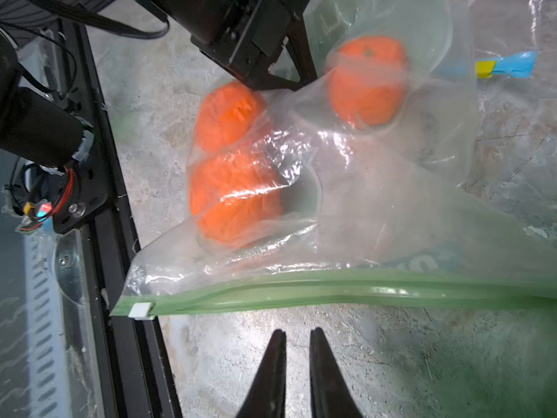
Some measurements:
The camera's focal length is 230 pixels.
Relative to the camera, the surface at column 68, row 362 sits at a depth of 21.6 cm.
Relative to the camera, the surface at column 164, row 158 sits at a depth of 26.4 cm.
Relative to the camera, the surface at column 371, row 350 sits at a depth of 15.8 cm.
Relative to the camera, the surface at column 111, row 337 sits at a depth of 21.5 cm.
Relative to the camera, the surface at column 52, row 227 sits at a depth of 27.1 cm.
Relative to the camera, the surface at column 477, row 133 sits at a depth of 18.0 cm.
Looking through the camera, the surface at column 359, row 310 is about 16.6 cm away.
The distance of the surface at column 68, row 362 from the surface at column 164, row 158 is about 19.1 cm.
